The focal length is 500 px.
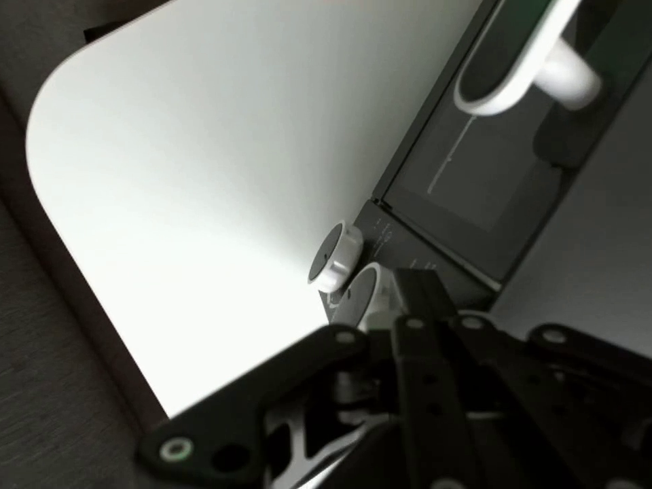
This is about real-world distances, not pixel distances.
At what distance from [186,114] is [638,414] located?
0.332 meters

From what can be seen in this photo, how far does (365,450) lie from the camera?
0.088 meters

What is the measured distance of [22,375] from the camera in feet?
2.625

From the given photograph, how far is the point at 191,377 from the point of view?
40.2cm

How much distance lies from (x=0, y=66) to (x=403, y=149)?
1.316m

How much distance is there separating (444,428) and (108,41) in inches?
14.27

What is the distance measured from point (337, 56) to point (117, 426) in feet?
2.732

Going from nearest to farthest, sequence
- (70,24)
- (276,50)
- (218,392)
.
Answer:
(218,392) < (276,50) < (70,24)

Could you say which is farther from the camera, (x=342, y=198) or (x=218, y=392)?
(x=342, y=198)

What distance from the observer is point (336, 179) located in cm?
36.8

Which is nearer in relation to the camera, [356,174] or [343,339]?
[343,339]

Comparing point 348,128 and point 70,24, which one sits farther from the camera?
point 70,24

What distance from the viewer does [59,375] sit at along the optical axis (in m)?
0.850

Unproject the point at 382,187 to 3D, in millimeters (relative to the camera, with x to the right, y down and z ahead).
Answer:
(41, -41, 363)

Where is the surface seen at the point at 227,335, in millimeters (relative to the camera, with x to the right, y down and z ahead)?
(-78, 72, 394)

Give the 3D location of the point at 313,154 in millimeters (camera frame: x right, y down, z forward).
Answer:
(-9, -66, 365)

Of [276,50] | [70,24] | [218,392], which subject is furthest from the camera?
[70,24]

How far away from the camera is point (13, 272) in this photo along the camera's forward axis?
88.6 cm

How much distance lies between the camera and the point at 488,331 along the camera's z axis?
125mm

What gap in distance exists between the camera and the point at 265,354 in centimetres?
39.6

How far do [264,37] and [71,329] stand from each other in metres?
0.792

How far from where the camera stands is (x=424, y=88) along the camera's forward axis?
1.168ft

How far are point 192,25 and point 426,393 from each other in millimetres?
330
